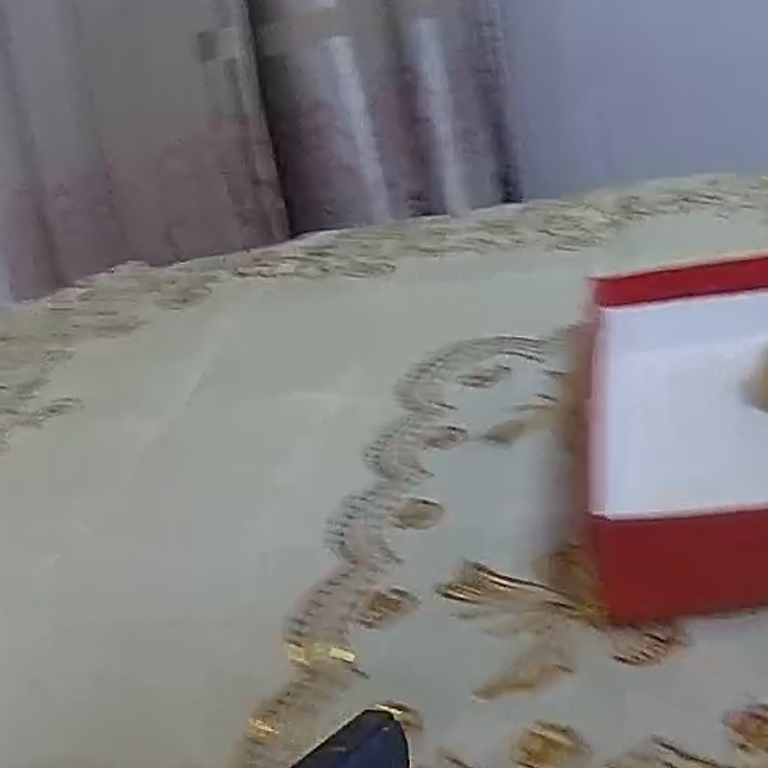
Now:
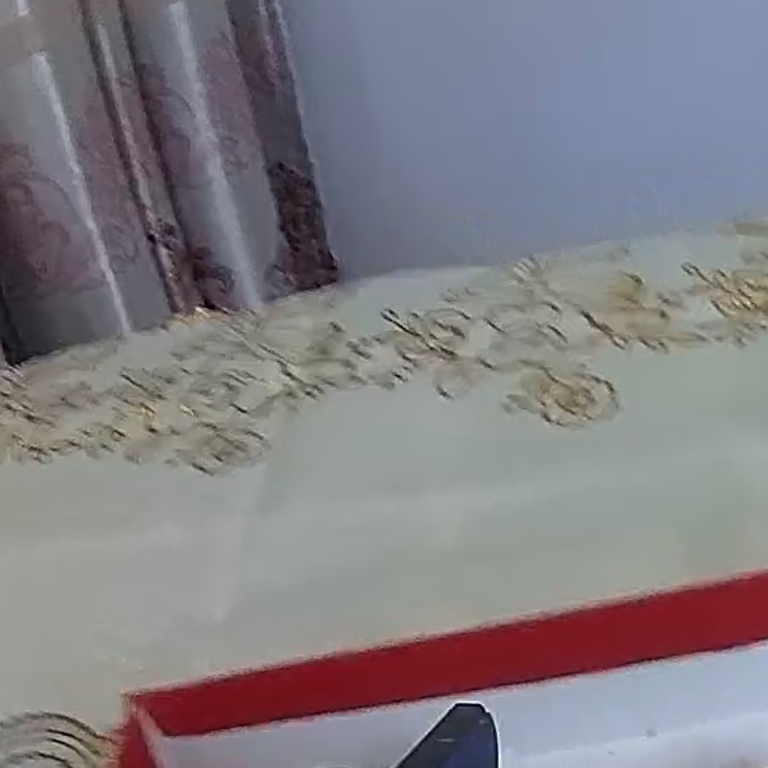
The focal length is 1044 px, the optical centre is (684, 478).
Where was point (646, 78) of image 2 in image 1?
out of view
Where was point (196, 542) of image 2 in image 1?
[575, 277]
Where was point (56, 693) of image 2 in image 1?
[497, 333]
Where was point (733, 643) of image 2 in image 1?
out of view
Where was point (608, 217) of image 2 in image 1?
out of view
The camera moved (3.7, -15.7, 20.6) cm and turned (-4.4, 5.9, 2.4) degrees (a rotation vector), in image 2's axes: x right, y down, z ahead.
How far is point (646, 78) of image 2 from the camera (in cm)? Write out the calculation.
Match in image 1: out of view, so can't triangulate
Depth by eye ≈ 97.3 cm
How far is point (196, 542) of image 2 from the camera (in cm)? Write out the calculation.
Match in image 1: (575, 277)
Lens distortion: too large to triangulate
Depth by eye ≈ 29.5 cm
